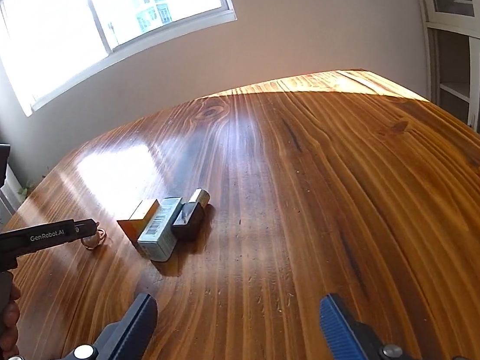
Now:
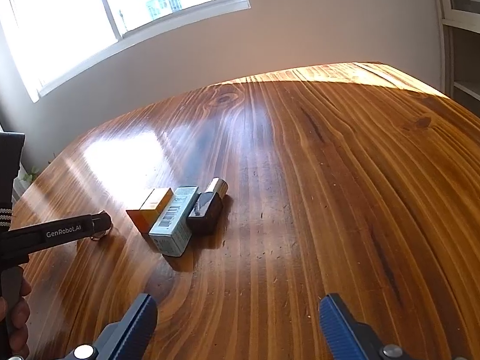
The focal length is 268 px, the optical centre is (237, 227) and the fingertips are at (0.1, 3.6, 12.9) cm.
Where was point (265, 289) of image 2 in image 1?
[241, 287]
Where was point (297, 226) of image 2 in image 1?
[272, 230]
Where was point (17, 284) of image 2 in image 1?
[7, 288]
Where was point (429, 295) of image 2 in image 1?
[396, 288]
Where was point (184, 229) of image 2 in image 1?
[169, 236]
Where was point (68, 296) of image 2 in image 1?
[65, 300]
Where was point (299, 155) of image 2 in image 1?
[277, 164]
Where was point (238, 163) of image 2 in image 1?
[220, 174]
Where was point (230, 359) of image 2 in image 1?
[209, 351]
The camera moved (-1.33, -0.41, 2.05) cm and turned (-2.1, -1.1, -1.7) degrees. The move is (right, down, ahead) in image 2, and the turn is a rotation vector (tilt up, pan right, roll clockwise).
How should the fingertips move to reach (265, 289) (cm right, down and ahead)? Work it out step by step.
Same point in image 1: (241, 287)
Lens distortion: small
Corrected for the turn = (241, 287) rotated by (2.1, 1.1, 1.7) degrees = (244, 277)
Disparity in x = 244 - 265 = -21 px
Pixels from centre = 244 - 237 = 7 px
Depth = (focal length * move right - pixels from centre * move ahead) / disparity = (268 * (-1.33) - 7 * 2.05) / (-21) = (-356.44 - 14.35) / (-21) = -370.79 / (-21) = 17.7 cm
Right of the camera = (x - centre x) * depth / focal length = (265 - 237) * 17.7 / 268 = 1.8 cm
Down from the camera = (y - centre y) * depth / focal length = (289 - 227) * 17.7 / 268 = 4.1 cm
Offset = (right, down, depth) - fingertips = (1.8, 4.1, 17.7) - (0.1, 3.6, 12.9) = (1.7, 0.5, 4.8) cm
Is that point where the fingertips would close? no
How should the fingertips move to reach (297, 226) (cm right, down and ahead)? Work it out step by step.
Same point in image 1: (272, 230)
Lens distortion: small
Corrected for the turn = (272, 230) rotated by (2.1, 1.1, 1.7) degrees = (277, 221)
Disparity in x = 277 - 297 = -20 px
Pixels from centre = 277 - 237 = 40 px
Depth = (focal length * move right - pixels from centre * move ahead) / disparity = (268 * (-1.33) - 40 * 2.05) / (-20) = (-356.44 - 82) / (-20) = -438.44 / (-20) = 21.9 cm
Right of the camera = (x - centre x) * depth / focal length = (297 - 237) * 21.9 / 268 = 4.9 cm
Down from the camera = (y - centre y) * depth / focal length = (226 - 227) * 21.9 / 268 = -0.1 cm
Offset = (right, down, depth) - fingertips = (4.9, -0.1, 21.9) - (0.1, 3.6, 12.9) = (4.8, -3.7, 9.0) cm
Is that point where the fingertips would close? no
